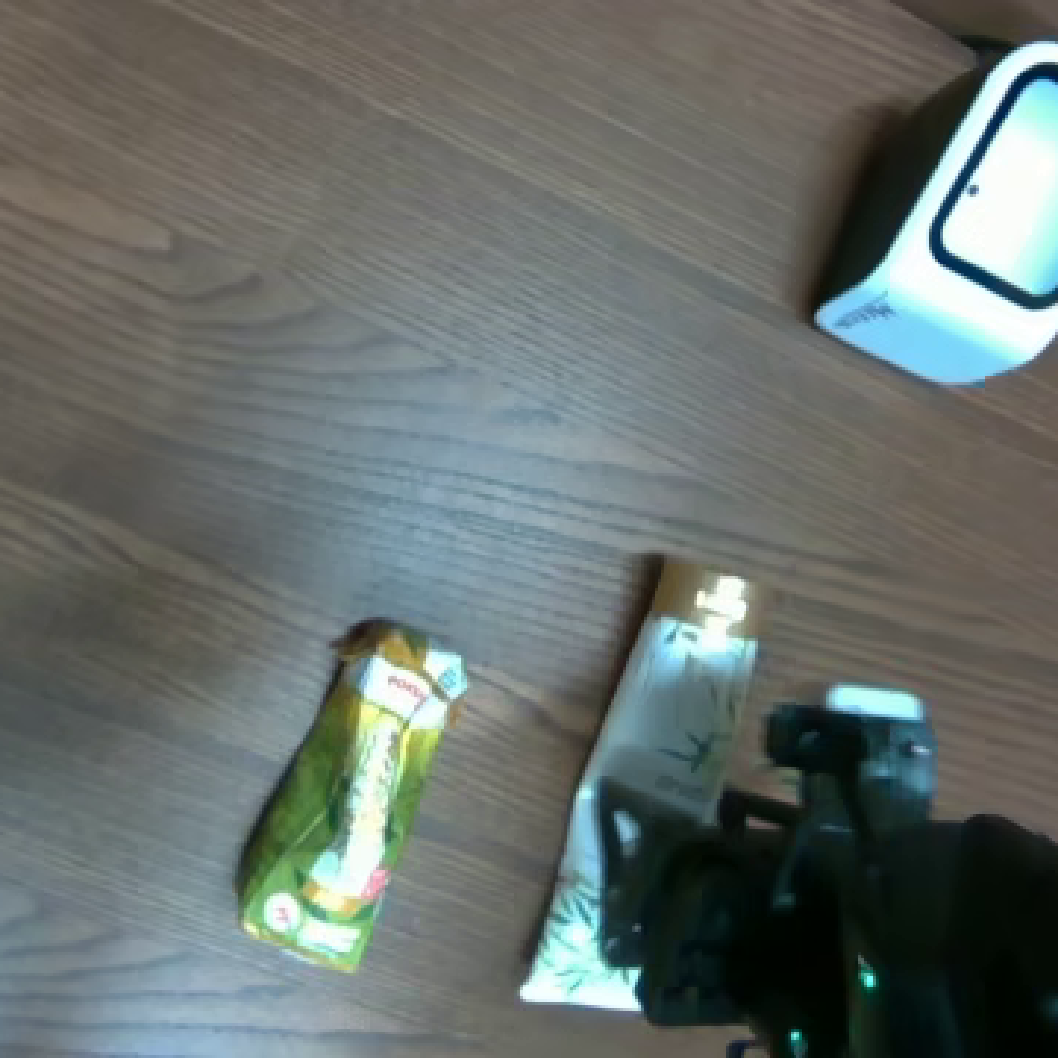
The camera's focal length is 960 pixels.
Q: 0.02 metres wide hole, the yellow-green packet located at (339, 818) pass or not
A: No.
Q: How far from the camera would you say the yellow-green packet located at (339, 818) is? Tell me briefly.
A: 0.379 metres from the camera.
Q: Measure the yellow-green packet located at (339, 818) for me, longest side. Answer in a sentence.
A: My estimate is 0.136 metres.
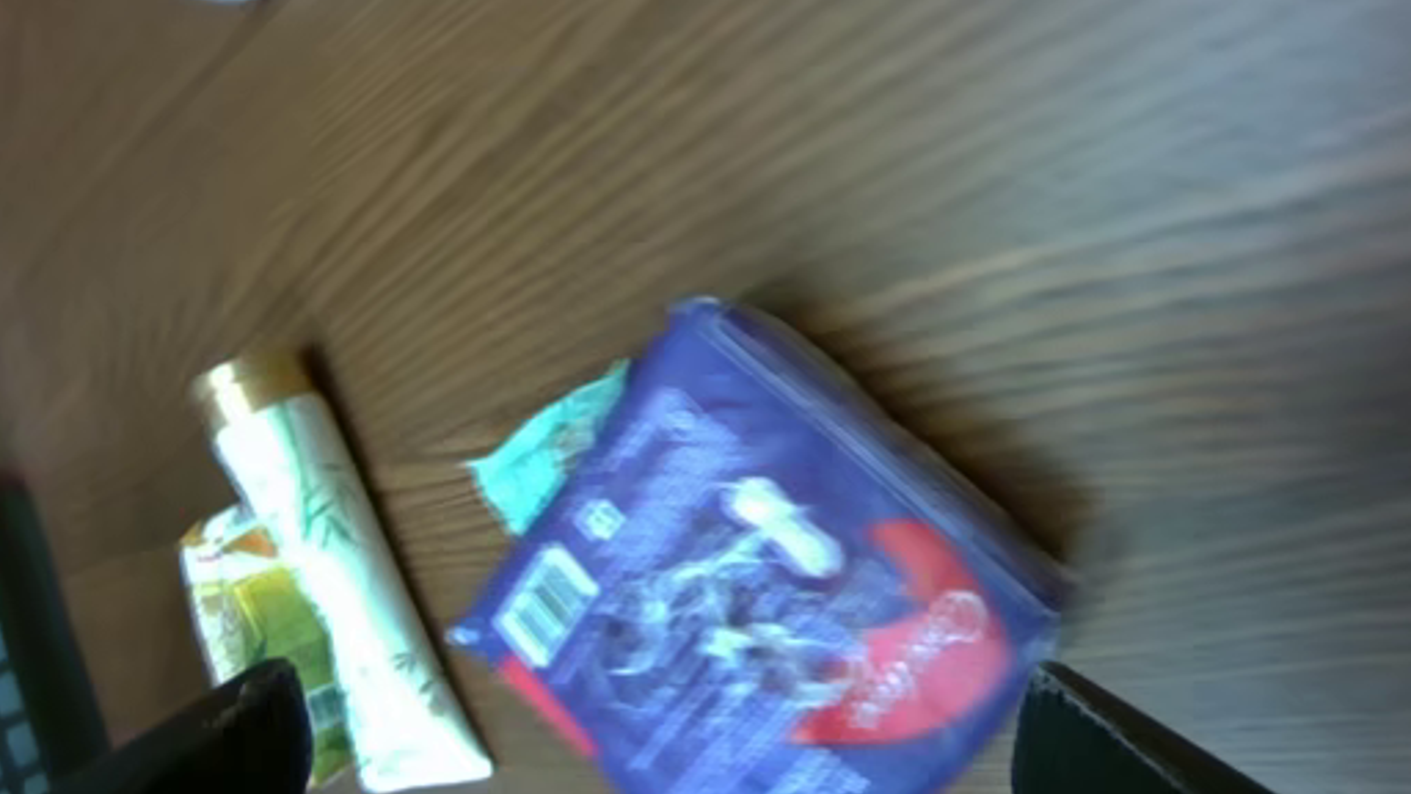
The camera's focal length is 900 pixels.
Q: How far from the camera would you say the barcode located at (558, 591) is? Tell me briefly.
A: 0.261 metres from the camera.
